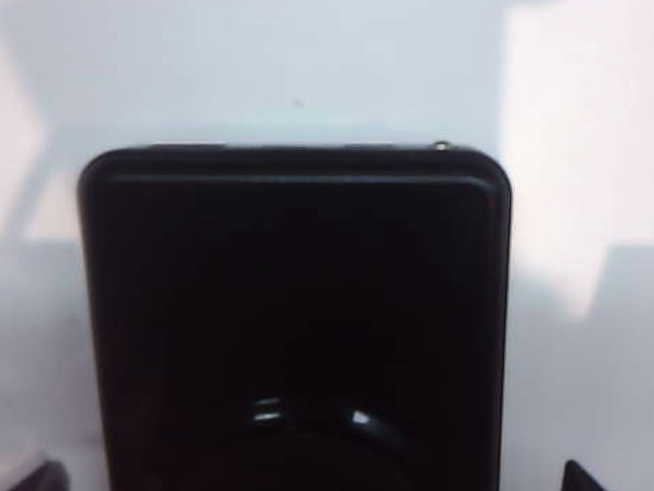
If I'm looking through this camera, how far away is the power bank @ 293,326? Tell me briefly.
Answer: Depth: 0.106 meters.
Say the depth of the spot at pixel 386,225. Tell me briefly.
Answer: The camera is 0.100 meters from the spot at pixel 386,225.
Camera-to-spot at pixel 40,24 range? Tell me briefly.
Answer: About 0.112 meters.
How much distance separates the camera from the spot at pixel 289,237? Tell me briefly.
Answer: I'd estimate 0.102 meters.
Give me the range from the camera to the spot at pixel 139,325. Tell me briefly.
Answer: Its depth is about 0.108 meters.
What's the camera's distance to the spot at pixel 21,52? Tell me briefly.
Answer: That's 0.114 meters.
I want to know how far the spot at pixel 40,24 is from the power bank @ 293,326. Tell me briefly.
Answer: Around 0.068 meters.
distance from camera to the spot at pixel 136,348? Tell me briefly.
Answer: The spot at pixel 136,348 sits about 0.109 meters away.
